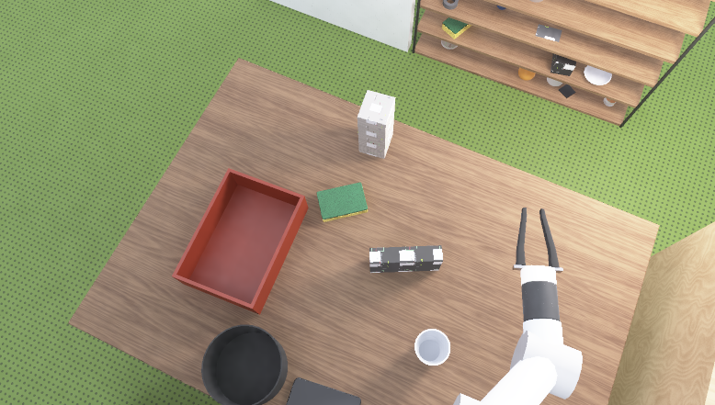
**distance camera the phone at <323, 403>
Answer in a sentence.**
In camera coordinates, the phone at <323, 403> has a depth of 3.9 ft.

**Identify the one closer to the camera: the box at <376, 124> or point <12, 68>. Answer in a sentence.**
From the camera's viewpoint, the closer of the box at <376, 124> and point <12, 68> is the box at <376, 124>.

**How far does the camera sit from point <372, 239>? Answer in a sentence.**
Point <372, 239> has a depth from the camera of 4.4 ft.

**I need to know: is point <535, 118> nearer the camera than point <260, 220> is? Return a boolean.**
false

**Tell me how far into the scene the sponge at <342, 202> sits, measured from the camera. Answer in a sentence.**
The sponge at <342, 202> is at a depth of 4.4 ft.

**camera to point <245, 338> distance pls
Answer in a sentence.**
Looking through the camera, point <245, 338> is about 4.1 ft away.

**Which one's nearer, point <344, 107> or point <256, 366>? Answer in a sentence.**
Of point <256, 366> and point <344, 107>, the one nearer the lens is point <256, 366>.

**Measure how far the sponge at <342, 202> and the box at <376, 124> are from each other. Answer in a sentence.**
A straight line from the sponge at <342, 202> to the box at <376, 124> would be 0.7 ft long.

